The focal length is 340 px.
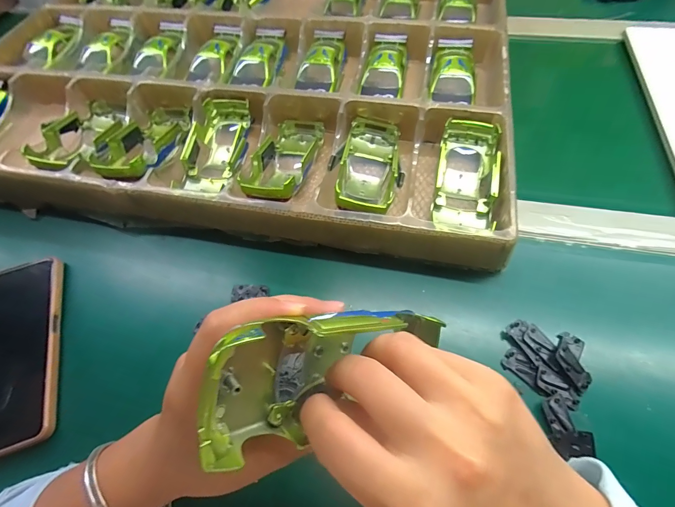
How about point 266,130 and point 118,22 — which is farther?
point 118,22

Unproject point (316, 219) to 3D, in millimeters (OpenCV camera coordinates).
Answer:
(-17, -29, 287)

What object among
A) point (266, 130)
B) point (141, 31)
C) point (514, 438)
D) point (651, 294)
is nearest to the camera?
point (514, 438)

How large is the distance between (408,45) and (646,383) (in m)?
0.423

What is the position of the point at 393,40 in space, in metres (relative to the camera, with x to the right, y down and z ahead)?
(0.070, -0.268, 0.426)

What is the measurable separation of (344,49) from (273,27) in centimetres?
10.5

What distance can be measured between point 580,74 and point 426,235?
14.70 inches

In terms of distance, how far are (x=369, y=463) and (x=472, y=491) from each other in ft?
0.106

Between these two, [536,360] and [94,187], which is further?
[94,187]

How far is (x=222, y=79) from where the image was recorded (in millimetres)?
418

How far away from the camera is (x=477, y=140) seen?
349 mm

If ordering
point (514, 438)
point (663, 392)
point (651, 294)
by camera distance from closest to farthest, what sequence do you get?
point (514, 438)
point (663, 392)
point (651, 294)

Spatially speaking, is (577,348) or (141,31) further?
(141,31)

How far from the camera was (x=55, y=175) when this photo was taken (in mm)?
307

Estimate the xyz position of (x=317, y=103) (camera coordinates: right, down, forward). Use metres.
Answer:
(-0.021, -0.164, 0.369)

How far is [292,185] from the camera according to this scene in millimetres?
297

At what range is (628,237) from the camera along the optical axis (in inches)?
12.17

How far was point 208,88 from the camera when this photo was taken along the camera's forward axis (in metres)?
0.384

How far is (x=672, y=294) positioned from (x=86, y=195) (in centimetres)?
53.6

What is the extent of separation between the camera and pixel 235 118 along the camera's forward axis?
0.394 m

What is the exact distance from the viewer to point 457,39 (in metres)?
0.412

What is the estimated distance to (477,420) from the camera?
0.387ft
